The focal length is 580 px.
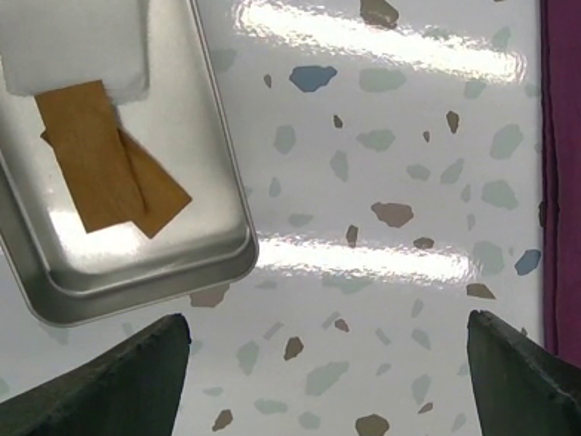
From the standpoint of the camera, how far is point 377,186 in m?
0.26

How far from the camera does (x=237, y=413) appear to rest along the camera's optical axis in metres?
0.28

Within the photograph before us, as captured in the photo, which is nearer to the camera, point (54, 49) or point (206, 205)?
point (54, 49)

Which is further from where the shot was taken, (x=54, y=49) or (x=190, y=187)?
(x=190, y=187)

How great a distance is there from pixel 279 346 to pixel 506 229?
0.411 ft

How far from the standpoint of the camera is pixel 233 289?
0.27m

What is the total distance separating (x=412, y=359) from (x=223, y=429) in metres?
0.10

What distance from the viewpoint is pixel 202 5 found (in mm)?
232

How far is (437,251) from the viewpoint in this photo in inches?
10.85

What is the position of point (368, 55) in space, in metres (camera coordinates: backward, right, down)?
(-0.246, 0.033, -0.069)

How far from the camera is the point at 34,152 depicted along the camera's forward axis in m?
0.24

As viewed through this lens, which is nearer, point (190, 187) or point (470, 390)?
point (190, 187)

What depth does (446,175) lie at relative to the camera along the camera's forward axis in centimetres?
26.6

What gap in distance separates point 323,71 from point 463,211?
0.09 m

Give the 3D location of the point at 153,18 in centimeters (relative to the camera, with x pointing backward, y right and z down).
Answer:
(-23.0, -5.2, -7.7)

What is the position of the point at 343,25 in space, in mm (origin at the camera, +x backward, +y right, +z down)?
(-241, 22, -80)

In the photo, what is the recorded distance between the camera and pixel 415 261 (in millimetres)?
275

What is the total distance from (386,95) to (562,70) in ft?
0.28

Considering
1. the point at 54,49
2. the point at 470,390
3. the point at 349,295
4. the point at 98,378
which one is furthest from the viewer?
the point at 470,390

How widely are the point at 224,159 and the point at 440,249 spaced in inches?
4.39

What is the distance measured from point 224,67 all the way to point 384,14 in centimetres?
7.1

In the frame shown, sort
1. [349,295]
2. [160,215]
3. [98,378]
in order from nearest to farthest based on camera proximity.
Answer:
[98,378]
[160,215]
[349,295]

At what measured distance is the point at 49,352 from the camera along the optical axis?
0.850 ft
